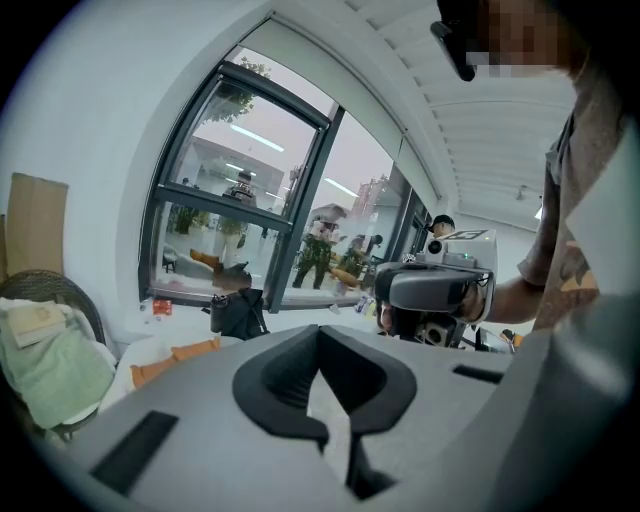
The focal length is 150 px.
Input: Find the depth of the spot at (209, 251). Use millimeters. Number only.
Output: 884
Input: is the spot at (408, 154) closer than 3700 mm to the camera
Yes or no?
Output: Yes.
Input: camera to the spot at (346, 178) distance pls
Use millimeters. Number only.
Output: 1239
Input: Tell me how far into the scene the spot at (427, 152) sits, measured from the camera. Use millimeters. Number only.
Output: 1539
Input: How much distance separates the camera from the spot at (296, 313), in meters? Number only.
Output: 1.251
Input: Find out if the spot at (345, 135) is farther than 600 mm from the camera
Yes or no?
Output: Yes.
